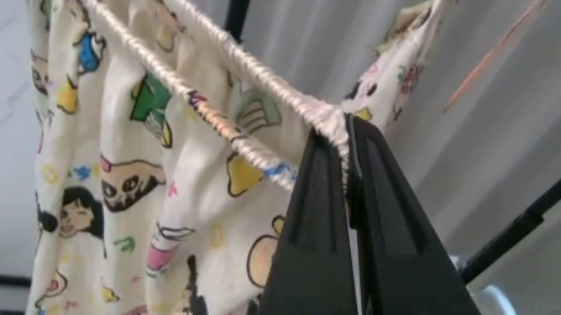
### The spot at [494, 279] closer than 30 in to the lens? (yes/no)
no

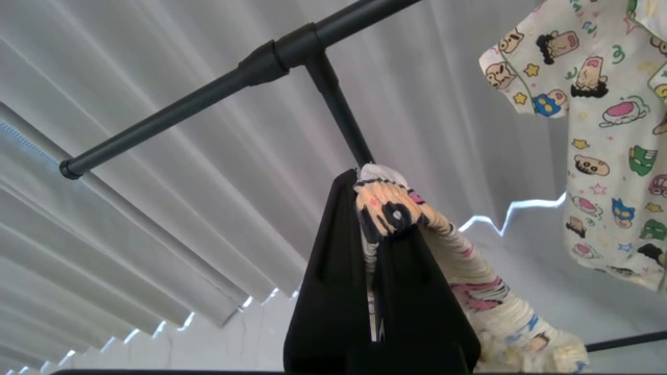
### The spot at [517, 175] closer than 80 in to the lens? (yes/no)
yes

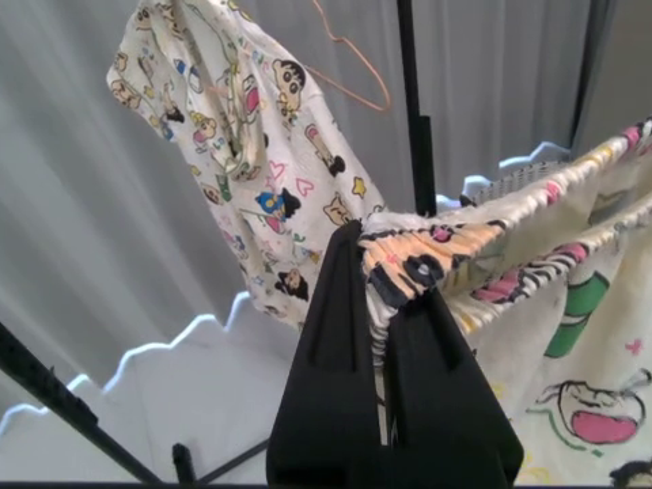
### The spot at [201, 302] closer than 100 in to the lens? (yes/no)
yes

